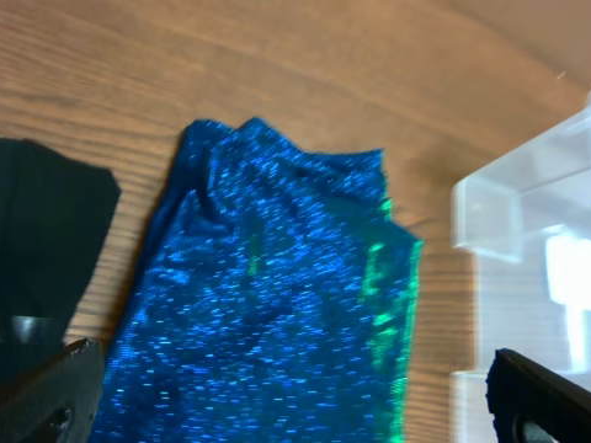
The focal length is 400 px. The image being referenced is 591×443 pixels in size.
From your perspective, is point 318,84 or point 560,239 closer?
point 560,239

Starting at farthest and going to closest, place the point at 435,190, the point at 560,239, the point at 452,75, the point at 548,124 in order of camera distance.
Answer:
the point at 548,124, the point at 452,75, the point at 435,190, the point at 560,239

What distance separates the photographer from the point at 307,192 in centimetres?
27.0

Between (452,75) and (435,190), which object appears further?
(452,75)

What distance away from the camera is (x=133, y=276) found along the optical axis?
230mm

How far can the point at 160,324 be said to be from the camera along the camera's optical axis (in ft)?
0.708

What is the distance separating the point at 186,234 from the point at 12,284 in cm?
8.7

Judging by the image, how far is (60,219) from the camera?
0.680 ft

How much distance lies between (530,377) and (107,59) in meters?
0.284

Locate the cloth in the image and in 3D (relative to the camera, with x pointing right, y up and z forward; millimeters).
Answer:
[269, 283], at (-16, -38, 245)

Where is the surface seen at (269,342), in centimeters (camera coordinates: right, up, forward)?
(-1.6, -7.1, 23.5)

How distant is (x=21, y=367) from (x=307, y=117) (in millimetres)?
243

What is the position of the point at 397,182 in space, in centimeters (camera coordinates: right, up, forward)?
(8.6, 3.3, 33.9)

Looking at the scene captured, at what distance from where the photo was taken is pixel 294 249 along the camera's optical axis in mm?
256

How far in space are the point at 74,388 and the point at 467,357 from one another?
315mm

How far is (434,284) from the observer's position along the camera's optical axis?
0.329 meters

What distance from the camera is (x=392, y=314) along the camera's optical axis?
0.876 feet

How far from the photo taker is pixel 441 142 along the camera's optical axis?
14.74 inches
